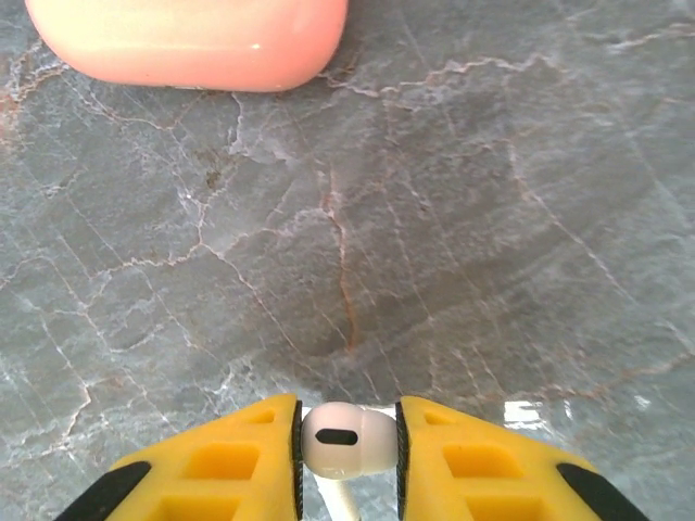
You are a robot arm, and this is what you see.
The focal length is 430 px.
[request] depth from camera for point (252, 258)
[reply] 9.8 centimeters
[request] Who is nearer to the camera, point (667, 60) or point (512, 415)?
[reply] Point (667, 60)
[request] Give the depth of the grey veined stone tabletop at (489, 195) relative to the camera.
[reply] 8.6 centimeters
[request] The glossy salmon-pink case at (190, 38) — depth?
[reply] 7.1 centimeters
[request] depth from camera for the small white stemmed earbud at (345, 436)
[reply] 8.5 centimeters
